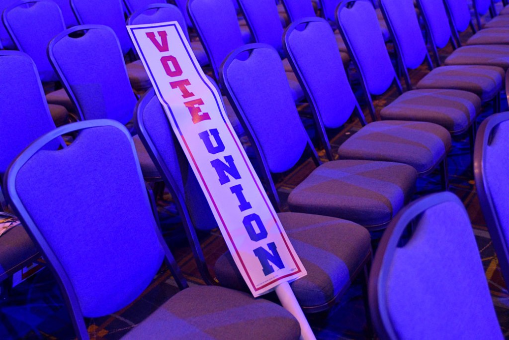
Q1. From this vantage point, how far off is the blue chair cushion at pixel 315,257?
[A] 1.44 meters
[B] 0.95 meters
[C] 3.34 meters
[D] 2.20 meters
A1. [D] 2.20 meters

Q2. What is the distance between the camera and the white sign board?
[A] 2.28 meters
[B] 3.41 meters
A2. [A] 2.28 meters

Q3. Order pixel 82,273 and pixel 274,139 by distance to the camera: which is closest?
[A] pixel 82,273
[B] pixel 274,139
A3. [A] pixel 82,273

